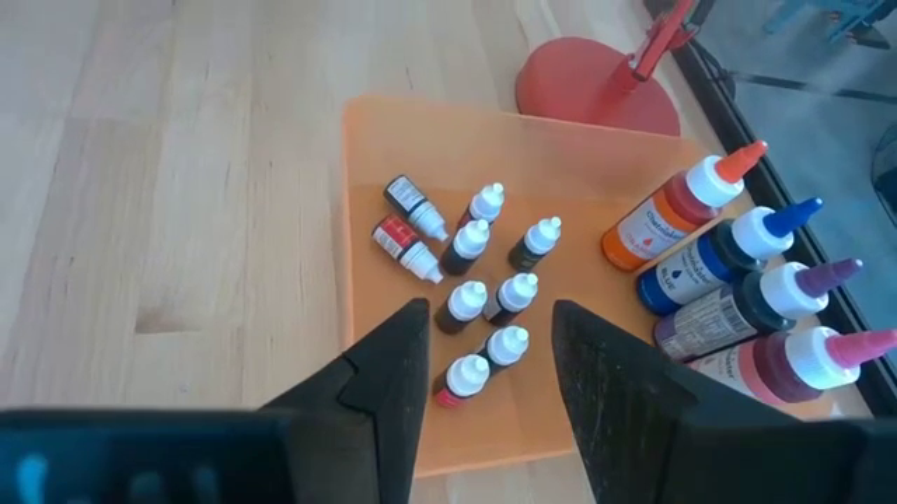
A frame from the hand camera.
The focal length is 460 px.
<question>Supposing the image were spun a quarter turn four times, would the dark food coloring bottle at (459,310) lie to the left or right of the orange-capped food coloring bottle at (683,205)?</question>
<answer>Left.</answer>
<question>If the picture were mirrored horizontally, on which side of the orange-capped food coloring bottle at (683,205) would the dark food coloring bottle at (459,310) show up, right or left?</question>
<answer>Right.</answer>
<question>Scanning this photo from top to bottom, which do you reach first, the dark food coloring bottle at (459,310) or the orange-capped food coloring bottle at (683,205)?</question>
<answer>The orange-capped food coloring bottle.</answer>
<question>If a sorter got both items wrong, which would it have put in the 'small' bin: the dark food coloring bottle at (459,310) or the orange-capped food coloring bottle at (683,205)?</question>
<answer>The orange-capped food coloring bottle.</answer>
